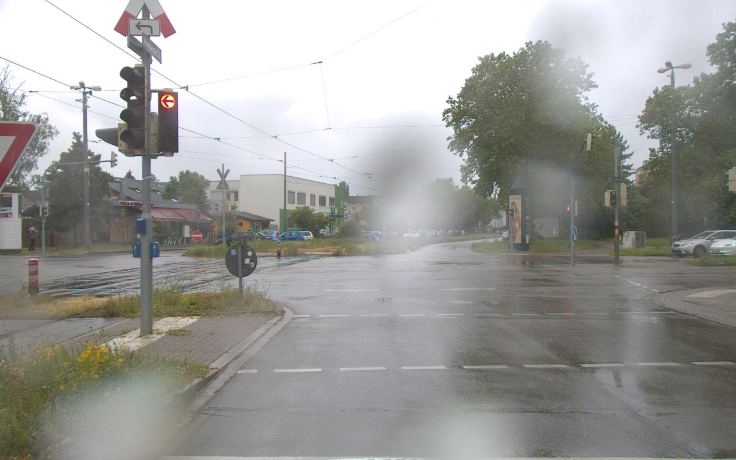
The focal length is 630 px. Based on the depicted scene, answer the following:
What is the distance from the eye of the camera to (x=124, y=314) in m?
10.7

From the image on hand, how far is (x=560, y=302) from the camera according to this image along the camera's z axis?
1305cm

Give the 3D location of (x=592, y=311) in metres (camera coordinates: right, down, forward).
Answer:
(4.17, 1.45, 11.66)

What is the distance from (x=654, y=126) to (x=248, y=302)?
128ft

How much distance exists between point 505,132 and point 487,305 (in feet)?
127

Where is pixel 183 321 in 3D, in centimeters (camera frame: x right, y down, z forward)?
(-294, 139, 1006)

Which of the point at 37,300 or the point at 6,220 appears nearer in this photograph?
the point at 37,300

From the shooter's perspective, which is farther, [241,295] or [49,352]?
[241,295]

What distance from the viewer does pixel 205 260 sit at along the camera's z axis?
34.5 m

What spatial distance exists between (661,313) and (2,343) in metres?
10.5

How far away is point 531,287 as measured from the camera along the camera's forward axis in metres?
15.9

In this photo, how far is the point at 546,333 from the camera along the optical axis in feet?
29.9

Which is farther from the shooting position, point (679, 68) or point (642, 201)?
point (642, 201)

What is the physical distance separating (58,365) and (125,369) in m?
0.63

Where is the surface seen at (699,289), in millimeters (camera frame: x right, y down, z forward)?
(8350, 1418, 15720)

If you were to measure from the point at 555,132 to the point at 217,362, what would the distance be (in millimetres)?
43980

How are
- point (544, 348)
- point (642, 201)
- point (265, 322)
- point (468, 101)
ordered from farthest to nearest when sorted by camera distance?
point (642, 201), point (468, 101), point (265, 322), point (544, 348)

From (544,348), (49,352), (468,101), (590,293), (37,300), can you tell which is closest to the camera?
(49,352)

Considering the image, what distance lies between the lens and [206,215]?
68370 mm

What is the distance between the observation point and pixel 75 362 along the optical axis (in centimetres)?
569

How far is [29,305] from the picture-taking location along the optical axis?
12.3 meters

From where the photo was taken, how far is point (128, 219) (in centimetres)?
6042

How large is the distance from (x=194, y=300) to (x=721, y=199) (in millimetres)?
57356
